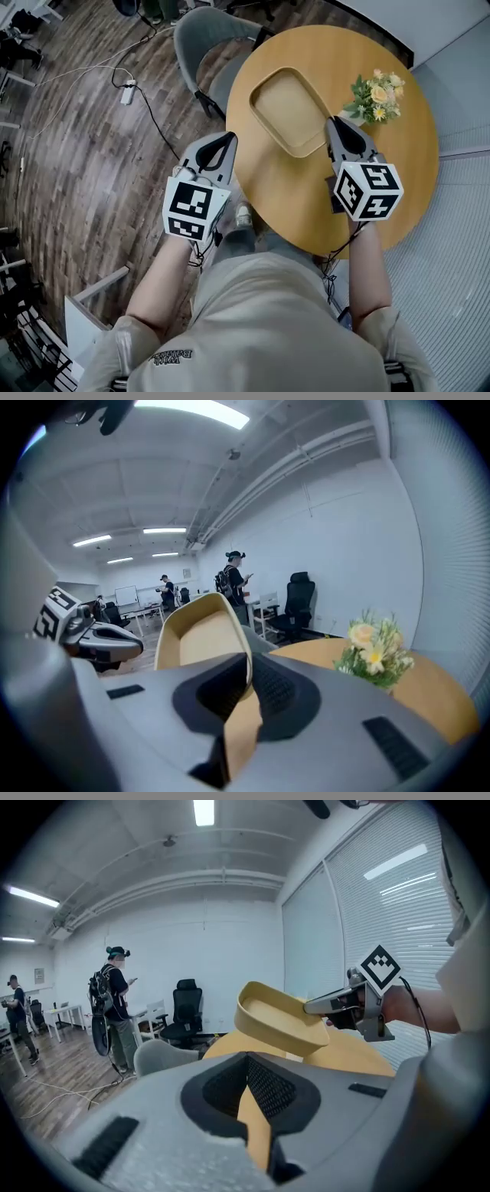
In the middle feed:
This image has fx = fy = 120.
**Question:** Now find how far the surface at column 178, row 495 is from the surface at column 194, row 574.
**Answer:** 3.75 m.

**Question:** What distance separates the surface at column 178, row 495 from the camera?
**Answer:** 2.30 m.

**Question:** Would the surface at column 194, row 574 be farther from the viewpoint than the surface at column 340, row 589?
**Answer:** Yes.

